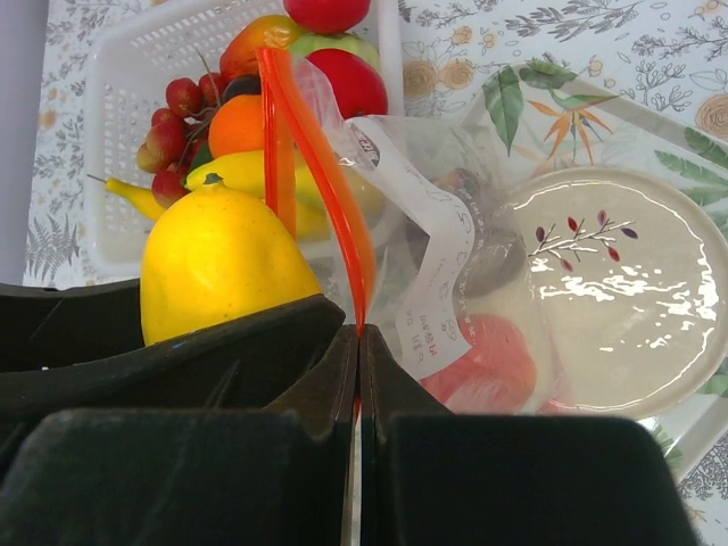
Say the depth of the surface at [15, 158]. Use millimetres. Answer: ~684 mm.
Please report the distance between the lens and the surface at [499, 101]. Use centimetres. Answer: ~41 cm.
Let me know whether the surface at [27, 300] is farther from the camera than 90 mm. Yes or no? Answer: Yes.
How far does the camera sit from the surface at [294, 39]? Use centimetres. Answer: ~41 cm.
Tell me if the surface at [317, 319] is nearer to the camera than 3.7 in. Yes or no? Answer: No.
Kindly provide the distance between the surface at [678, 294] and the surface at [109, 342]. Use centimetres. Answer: ~38 cm.
